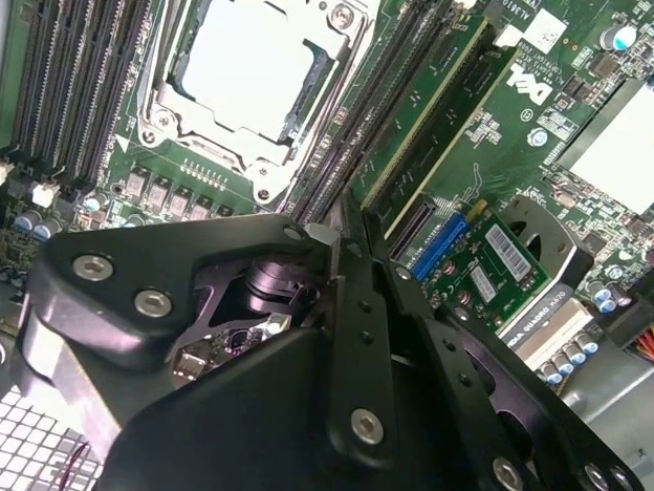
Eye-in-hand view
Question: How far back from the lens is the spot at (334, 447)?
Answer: approximately 6.1 centimeters

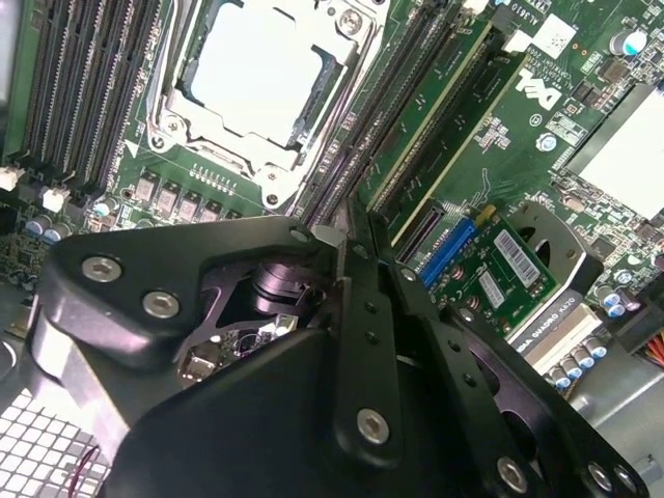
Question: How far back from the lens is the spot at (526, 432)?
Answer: approximately 9.8 centimeters

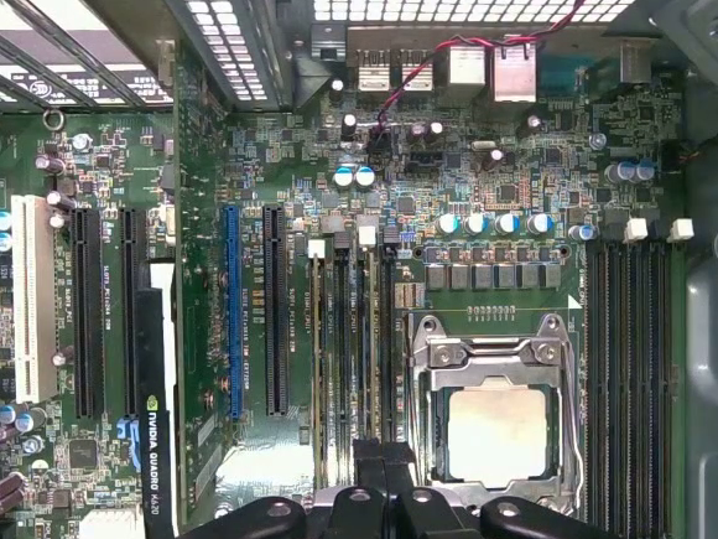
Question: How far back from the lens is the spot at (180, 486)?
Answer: approximately 14.6 centimeters

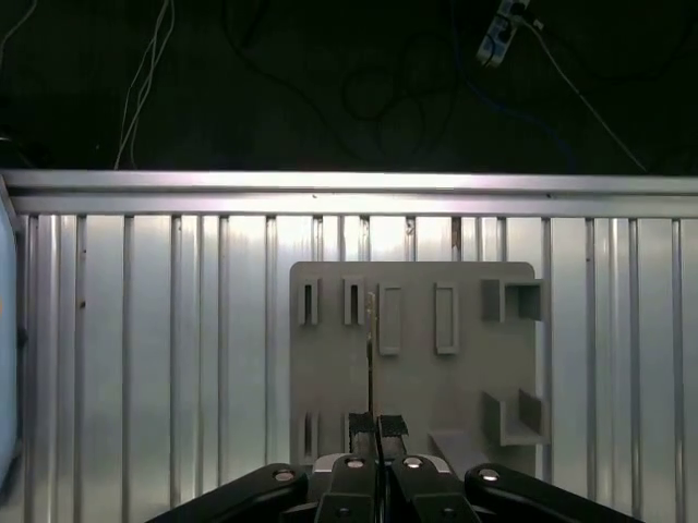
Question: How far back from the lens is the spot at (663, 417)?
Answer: approximately 37.6 centimeters

